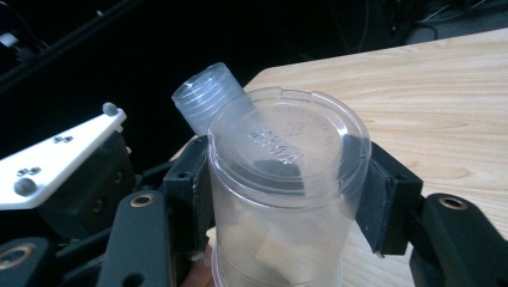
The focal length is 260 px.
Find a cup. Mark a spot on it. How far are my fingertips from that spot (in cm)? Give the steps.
Where the fingertips would meet: at (274, 158), depth ≈ 11.2 cm
Cup: at (212, 87), depth ≈ 19.2 cm
Forward = object depth − fingertip depth = 19.2 − 11.2 = 8.0 cm
Right of the fingertips ≈ -3.9 cm
Down from the fingertips ≈ -4.7 cm
Distance = √(forward² + right² + down²) = √(8.0² + (-3.9)² + (-4.7)²) = 10.1 cm
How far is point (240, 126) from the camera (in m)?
0.086
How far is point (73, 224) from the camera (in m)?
0.119
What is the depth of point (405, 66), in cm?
39.4
